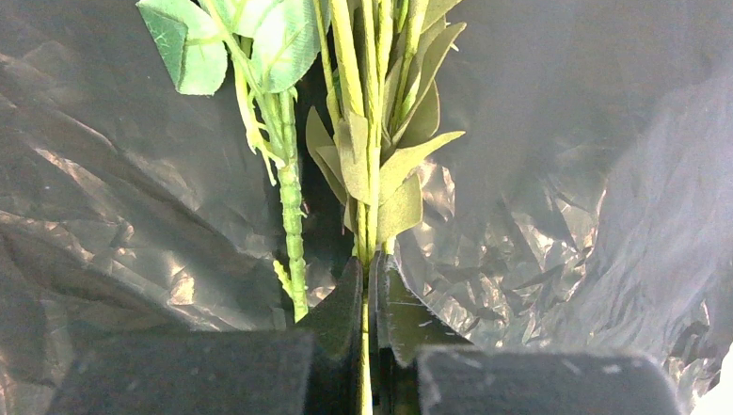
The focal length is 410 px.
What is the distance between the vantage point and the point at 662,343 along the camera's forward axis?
0.853ft

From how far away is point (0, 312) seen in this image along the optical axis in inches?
4.66

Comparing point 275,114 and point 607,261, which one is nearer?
point 275,114

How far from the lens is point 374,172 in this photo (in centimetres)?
12.3

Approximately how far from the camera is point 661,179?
0.706 feet

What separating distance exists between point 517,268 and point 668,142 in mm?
109

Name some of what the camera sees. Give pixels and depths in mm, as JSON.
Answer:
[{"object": "thicker stem", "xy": [291, 212], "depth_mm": 136}]

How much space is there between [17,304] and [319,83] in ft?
0.370

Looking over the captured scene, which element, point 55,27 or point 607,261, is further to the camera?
point 607,261

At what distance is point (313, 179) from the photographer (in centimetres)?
14.7

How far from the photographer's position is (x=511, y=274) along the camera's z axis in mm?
192

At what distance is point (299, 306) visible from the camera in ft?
0.484

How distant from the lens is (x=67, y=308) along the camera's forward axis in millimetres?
124

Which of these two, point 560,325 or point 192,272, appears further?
point 560,325

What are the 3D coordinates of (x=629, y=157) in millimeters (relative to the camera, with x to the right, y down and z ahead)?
(133, -25, 202)

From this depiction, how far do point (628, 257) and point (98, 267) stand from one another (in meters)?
0.248

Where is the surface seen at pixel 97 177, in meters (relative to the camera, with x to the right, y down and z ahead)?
(-0.080, -0.009, 0.121)

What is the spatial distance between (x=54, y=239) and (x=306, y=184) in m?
0.077
